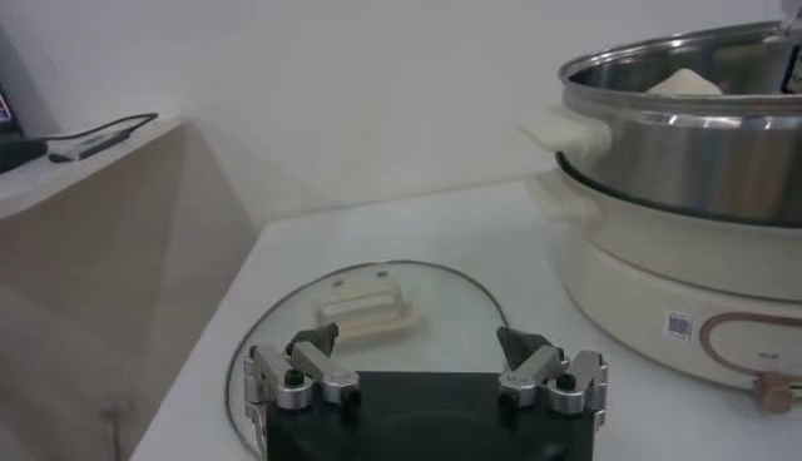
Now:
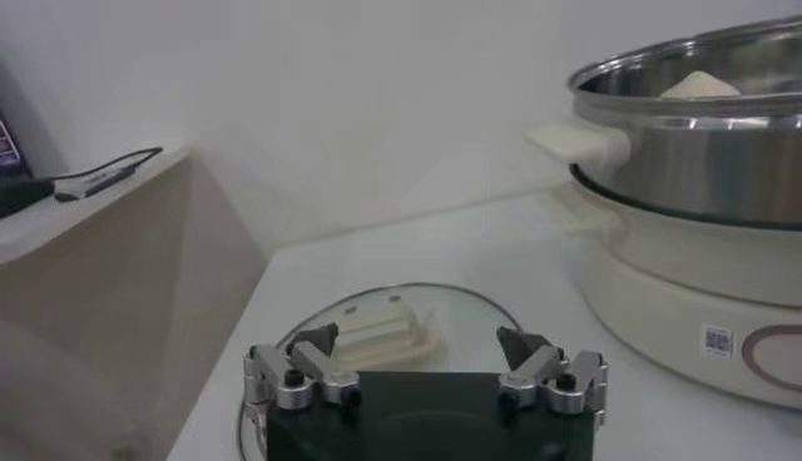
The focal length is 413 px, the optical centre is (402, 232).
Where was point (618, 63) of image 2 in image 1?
[609, 56]
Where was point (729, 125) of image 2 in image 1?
[706, 123]
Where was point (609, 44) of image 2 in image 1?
[606, 36]
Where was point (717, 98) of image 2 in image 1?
[697, 96]
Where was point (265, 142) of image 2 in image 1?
[260, 114]
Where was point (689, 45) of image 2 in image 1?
[676, 43]
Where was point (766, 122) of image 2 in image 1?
[739, 122]
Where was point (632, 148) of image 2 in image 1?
[613, 140]
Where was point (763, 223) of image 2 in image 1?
[727, 217]
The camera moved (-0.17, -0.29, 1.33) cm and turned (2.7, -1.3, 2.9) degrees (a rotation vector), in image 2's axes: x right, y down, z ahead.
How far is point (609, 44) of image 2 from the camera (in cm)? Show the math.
In image 1: (606, 36)
Lens distortion: small
With the camera's turn undone = (606, 36) rotated by (-2.7, 1.3, -2.9) degrees = (604, 47)
Disparity in x = 604 - 609 = -5 px, too small to triangulate
Depth ≈ 58.1 cm
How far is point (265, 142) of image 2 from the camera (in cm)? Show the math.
In image 1: (260, 114)
Lens distortion: small
With the camera's turn undone = (260, 114) rotated by (-2.7, 1.3, -2.9) degrees = (267, 143)
Disparity in x = 267 - 265 = 2 px, too small to triangulate
Depth ≈ 63.6 cm
